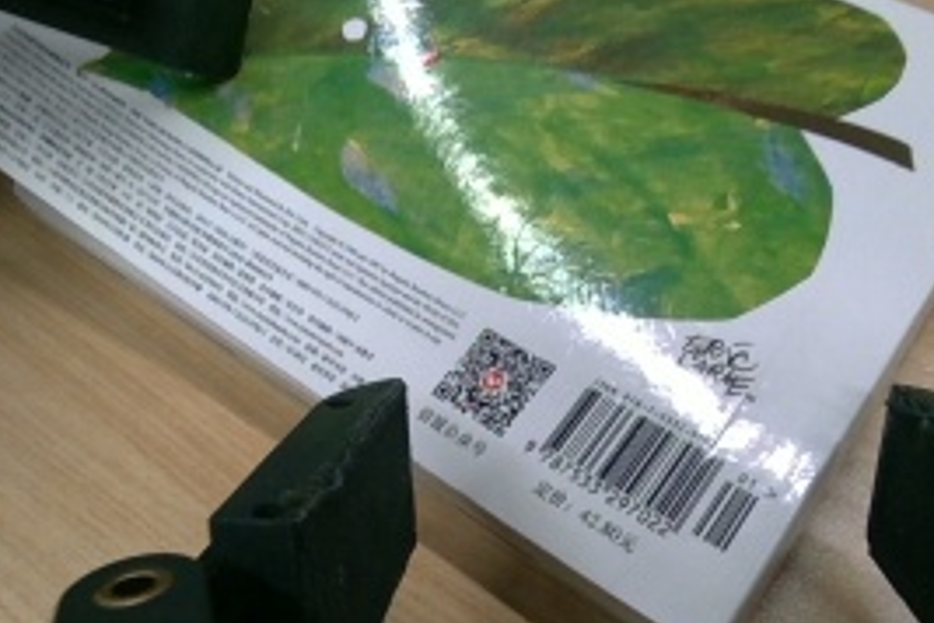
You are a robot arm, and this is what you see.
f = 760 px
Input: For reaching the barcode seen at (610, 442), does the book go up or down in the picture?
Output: down
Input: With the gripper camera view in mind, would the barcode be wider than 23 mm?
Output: No
